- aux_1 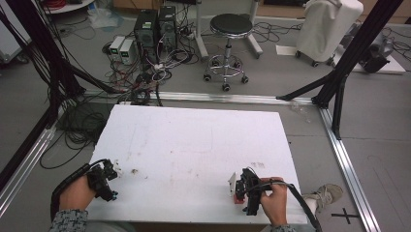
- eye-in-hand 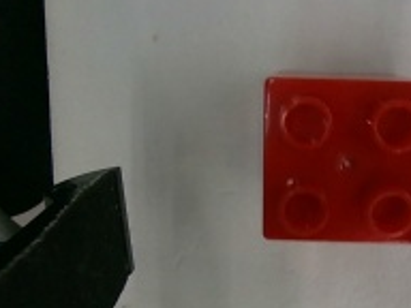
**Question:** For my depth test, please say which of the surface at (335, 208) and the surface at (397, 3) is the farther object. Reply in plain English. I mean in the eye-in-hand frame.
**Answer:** Probably the surface at (397, 3).

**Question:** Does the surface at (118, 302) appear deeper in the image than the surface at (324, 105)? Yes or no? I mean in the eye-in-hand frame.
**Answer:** yes

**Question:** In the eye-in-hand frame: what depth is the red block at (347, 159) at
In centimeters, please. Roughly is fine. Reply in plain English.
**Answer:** 8 centimeters from the camera.

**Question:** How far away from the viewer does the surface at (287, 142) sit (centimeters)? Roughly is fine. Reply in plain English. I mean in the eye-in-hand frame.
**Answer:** I'd say 8 centimeters.

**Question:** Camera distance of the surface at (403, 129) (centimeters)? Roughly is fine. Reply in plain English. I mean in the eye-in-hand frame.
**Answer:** It's about 8 centimeters away.

